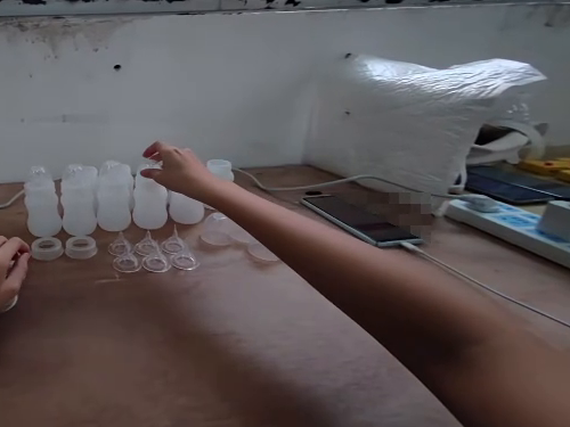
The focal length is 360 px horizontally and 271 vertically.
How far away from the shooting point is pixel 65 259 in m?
0.440

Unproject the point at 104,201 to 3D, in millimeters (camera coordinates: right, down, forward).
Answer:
(-234, -7, 492)

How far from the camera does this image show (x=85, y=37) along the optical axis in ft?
1.649

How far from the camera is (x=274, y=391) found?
14.65 inches

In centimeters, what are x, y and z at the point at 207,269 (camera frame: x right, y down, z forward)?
(-8.9, 9.6, 49.3)

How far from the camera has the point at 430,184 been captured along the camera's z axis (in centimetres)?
72.4

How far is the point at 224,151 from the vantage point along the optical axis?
31.84 inches

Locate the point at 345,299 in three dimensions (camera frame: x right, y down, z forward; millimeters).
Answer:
(34, 77, 338)

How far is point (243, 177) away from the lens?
30.86 inches

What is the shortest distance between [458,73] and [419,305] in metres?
0.535

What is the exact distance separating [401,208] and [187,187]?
1.161 ft

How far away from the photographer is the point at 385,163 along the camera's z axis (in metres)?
0.766

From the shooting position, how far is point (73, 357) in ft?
1.050

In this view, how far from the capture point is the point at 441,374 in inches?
11.82
